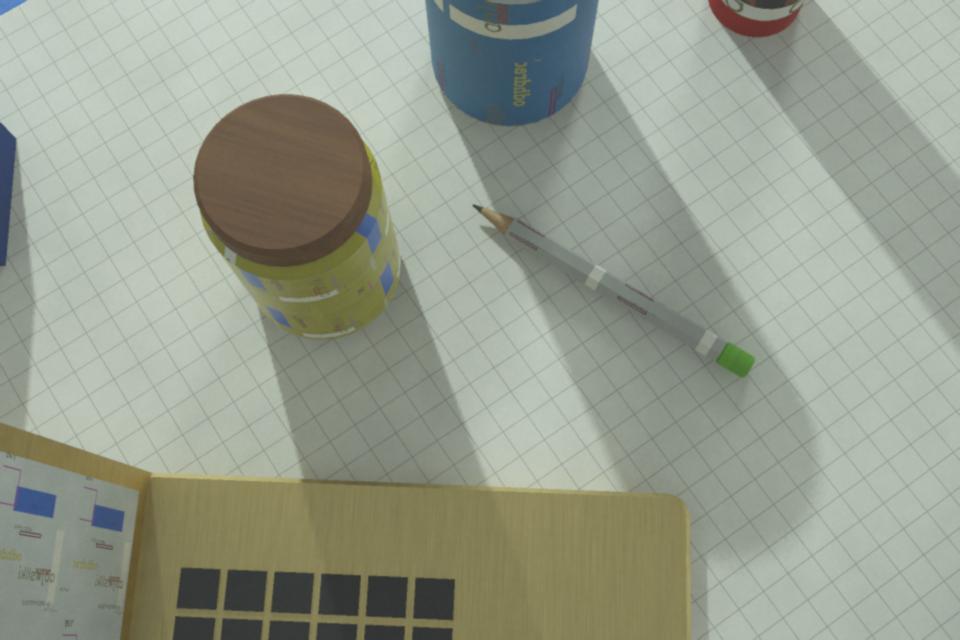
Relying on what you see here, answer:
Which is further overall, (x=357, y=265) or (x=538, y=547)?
(x=538, y=547)

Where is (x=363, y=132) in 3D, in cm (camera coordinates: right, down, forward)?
(-5.4, -8.7, 49.9)

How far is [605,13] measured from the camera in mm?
515

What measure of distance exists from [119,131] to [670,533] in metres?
0.309

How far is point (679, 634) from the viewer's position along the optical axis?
42.4cm

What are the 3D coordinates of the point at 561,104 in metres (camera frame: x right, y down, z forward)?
(0.037, -0.099, 0.491)

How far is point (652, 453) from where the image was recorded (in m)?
0.456

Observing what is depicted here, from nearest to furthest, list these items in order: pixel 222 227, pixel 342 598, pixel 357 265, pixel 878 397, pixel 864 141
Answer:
pixel 222 227 → pixel 357 265 → pixel 342 598 → pixel 878 397 → pixel 864 141

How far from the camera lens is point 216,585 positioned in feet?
1.411

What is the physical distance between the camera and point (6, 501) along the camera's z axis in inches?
13.50

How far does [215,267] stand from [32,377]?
0.092m

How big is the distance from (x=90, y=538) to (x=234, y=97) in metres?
0.217

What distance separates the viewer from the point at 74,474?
384 mm

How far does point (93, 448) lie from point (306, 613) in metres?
0.119

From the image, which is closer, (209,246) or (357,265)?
(357,265)

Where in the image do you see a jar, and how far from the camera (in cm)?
[299, 214], 37.1 cm

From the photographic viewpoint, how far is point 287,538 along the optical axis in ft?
1.430

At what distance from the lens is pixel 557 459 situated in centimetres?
45.5
